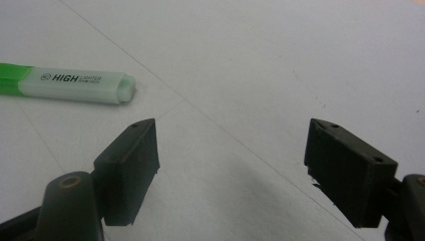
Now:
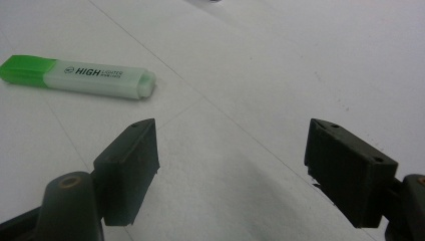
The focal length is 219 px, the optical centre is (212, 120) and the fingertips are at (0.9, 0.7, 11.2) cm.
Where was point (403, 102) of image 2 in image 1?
[376, 97]
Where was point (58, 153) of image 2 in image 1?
[36, 161]
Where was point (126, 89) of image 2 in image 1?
[106, 94]
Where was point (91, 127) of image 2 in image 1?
[70, 134]
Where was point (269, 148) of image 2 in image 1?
[250, 147]
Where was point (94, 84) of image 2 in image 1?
[72, 91]
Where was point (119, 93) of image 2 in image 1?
[98, 99]
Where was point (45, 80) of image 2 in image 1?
[20, 88]
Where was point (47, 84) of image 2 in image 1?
[23, 92]
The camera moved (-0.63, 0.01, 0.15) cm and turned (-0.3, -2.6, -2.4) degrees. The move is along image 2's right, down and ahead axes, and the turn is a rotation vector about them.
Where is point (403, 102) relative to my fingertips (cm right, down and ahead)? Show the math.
Same point in image 1: (376, 97)
Lens distortion: small
Without the rotation = (376, 97) rotated by (0.3, 2.6, 2.4) degrees = (393, 102)
Parallax in x = 393 − 403 = -10 px
Pixels from centre = 393 − 212 = 181 px
Depth = (focal length × move right − pixels from centre × move ahead) ÷ parallax = (219 × (-0.63) − 181 × 0.15) ÷ (-10) = (-137.97 − 27.15) ÷ (-10) = -165.12 ÷ (-10) = 16.5 cm
Right of the camera ≈ 14.6 cm
Down from the camera ≈ -1.3 cm
From the fingertips = (right, down, depth) − fingertips = (14.6, -1.3, 16.5) − (0.9, 0.7, 11.2) = (13.7, -2.0, 5.3) cm
If I closed now, would that point be between the fingertips? no
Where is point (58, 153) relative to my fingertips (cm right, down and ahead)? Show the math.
Same point in image 1: (36, 161)
Lens distortion: small
Without the rotation = (36, 161) rotated by (0.3, 2.6, 2.4) degrees = (50, 151)
Parallax in x = 50 − 58 = -8 px, too small to triangulate
Estimated depth ≈ 14.0 cm
Right of the camera = (x − centre x) × depth ÷ focal length = (58 − 212) × 14.0 ÷ 219 = -9.8 cm
Down from the camera = (y − centre y) × depth ÷ focal length = (153 − 120) × 14.0 ÷ 219 = 2.1 cm
From the fingertips = (right, down, depth) − fingertips = (-9.8, 2.1, 14.0) − (0.9, 0.7, 11.2) = (-10.7, 1.4, 2.8) cm
If I closed now, would that point be between the fingertips? no
